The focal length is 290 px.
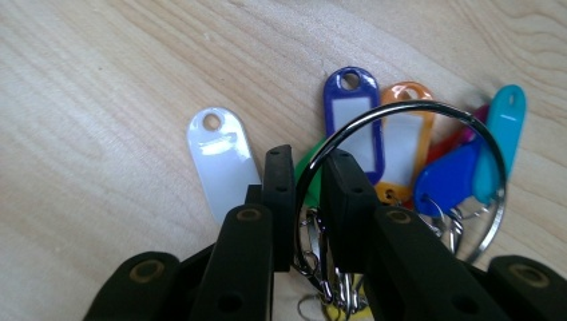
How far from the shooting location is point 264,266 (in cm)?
5.4

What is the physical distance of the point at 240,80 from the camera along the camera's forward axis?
0.373 feet

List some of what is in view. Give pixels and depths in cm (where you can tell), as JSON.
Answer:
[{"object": "turquoise tag", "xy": [504, 134], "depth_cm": 11.3}, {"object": "dark blue tag", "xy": [355, 114]}, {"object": "orange tag", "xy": [407, 134], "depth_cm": 10.3}, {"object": "large metal key ring", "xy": [428, 106]}, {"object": "white tag", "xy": [218, 157], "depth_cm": 11.4}]

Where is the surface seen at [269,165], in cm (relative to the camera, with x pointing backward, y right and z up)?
(-8.6, -0.4, -0.1)

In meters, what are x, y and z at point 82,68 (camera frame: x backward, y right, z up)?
(-0.107, -0.075, 0.034)

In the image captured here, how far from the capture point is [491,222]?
103 millimetres

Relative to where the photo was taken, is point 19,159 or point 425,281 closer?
point 425,281

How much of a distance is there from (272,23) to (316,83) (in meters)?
0.029

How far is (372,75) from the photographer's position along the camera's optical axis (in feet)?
0.388

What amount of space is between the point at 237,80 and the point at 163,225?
0.213ft

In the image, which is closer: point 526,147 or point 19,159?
point 19,159

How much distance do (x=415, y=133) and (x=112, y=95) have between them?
4.49 inches

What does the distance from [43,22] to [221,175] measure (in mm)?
84

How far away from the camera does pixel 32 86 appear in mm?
106

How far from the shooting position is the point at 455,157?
0.107m

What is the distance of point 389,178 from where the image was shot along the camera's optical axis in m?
0.096

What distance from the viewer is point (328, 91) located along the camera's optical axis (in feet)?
0.366

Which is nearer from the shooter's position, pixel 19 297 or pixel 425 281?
pixel 425 281
